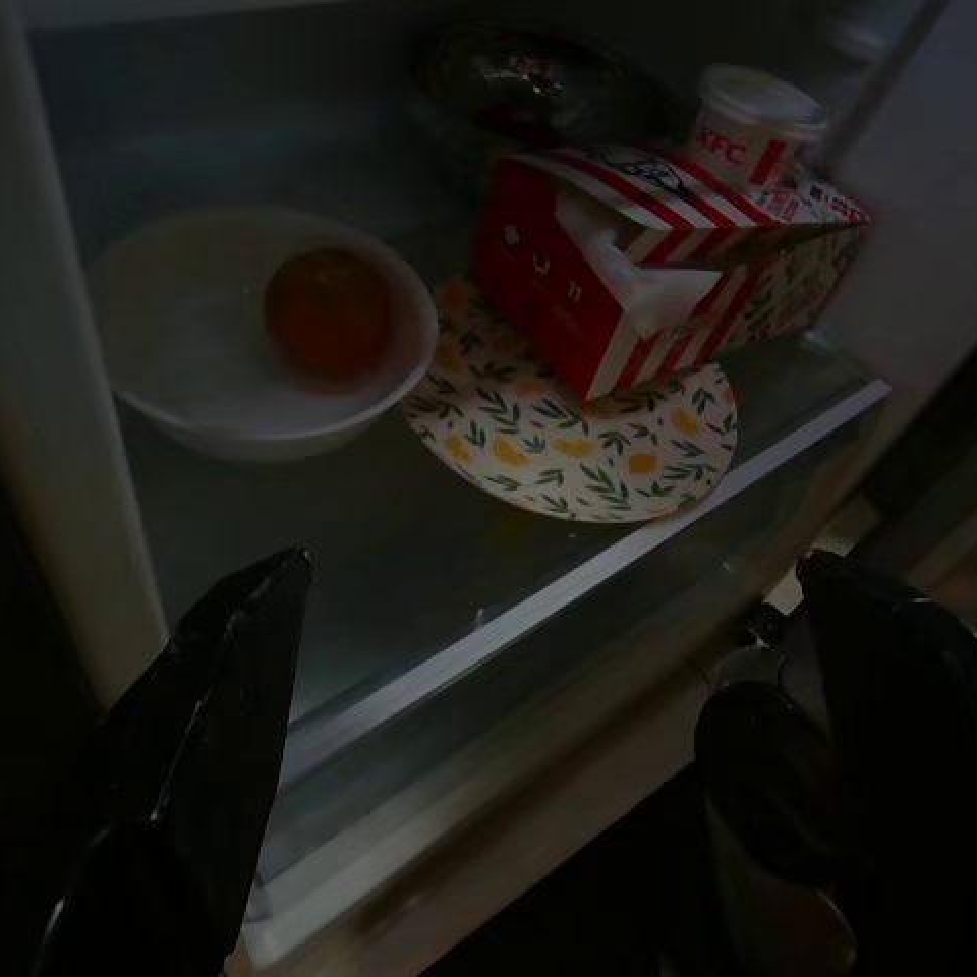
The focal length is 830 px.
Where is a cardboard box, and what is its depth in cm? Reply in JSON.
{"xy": [774, 249], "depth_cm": 34.8}
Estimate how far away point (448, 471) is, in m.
0.34
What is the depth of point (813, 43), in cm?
37.5
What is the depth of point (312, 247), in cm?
31.8
